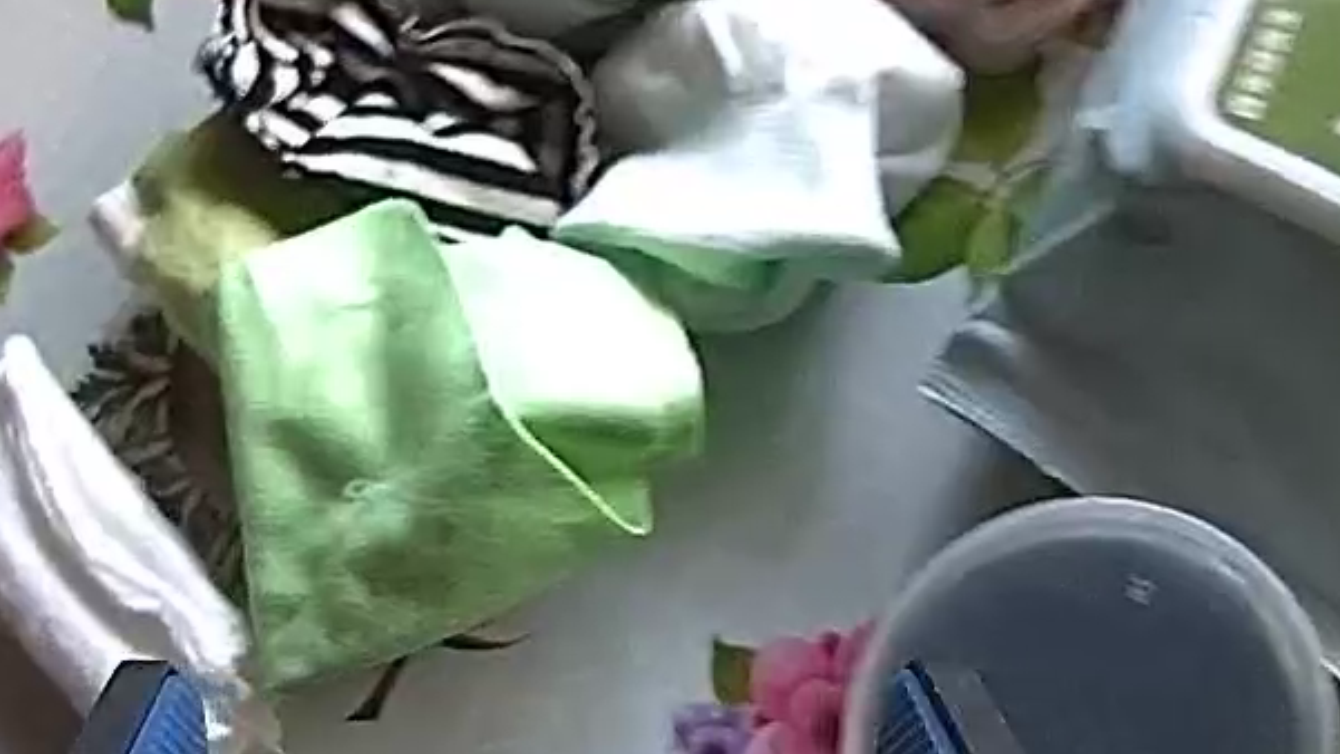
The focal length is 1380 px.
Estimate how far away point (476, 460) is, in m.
0.217
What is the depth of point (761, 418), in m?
0.260
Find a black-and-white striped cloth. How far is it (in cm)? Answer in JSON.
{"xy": [467, 117], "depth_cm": 27.7}
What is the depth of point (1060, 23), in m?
0.263
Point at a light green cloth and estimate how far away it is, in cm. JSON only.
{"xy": [453, 418], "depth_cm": 22.1}
